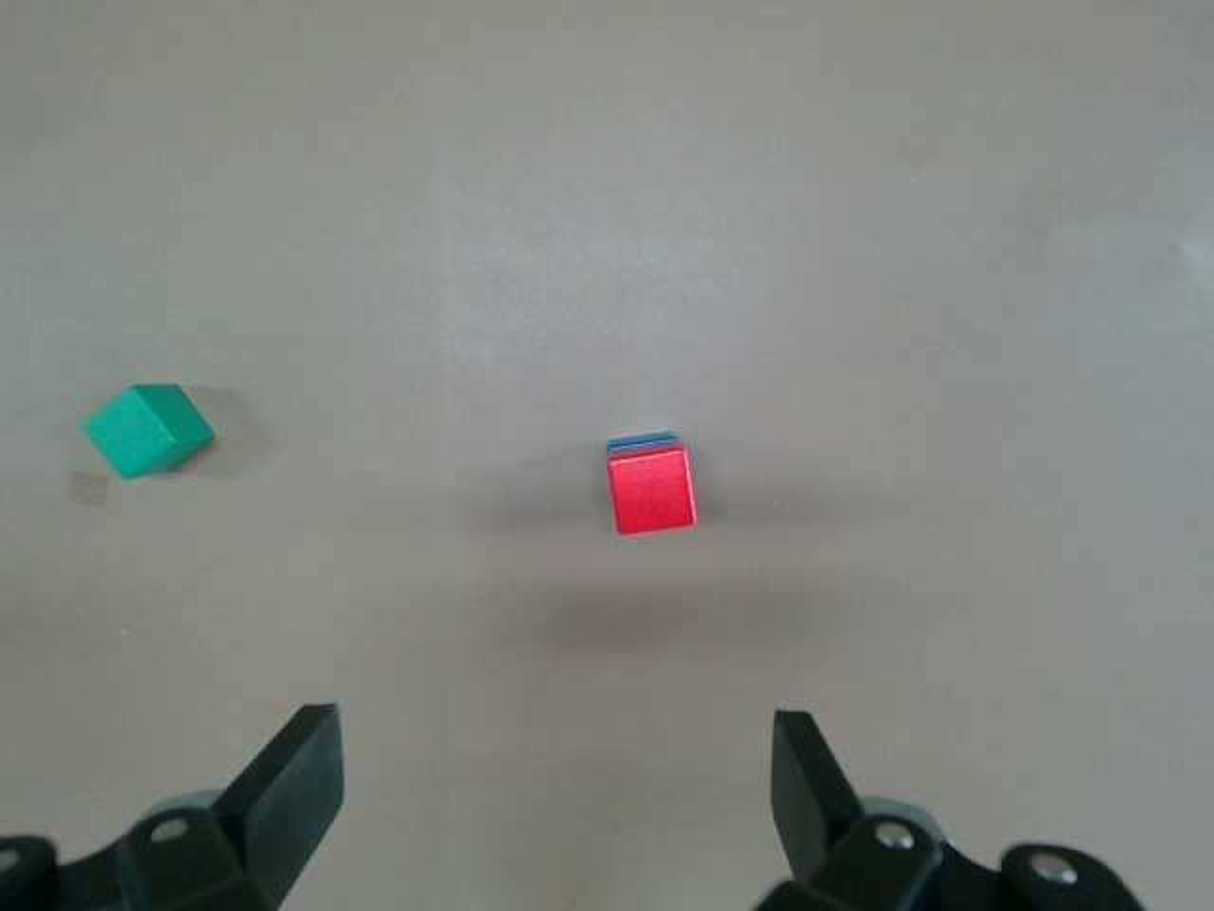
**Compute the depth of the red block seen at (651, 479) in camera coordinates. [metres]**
That's 0.465 m.

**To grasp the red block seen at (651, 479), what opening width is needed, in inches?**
I'd estimate 2.0 in.

